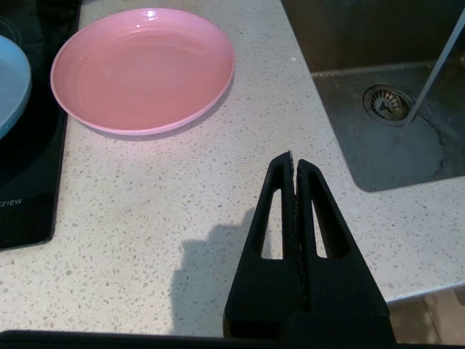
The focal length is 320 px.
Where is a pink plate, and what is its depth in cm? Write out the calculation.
Pixel: (142, 71)
Opposite edges: (51, 80), (234, 63)
Size in pixels = √((234 - 51)² + (80 - 63)²) = 184 px
True size ≈ 19.0 cm
Distance from the camera = focal length × true size / size in pixels = 320 × 19.0 / 184 = 33.0 cm
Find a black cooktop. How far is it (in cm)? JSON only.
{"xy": [5, 183], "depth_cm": 28.3}
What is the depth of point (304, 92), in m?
0.356
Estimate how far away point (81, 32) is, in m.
0.360
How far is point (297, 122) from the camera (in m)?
0.334
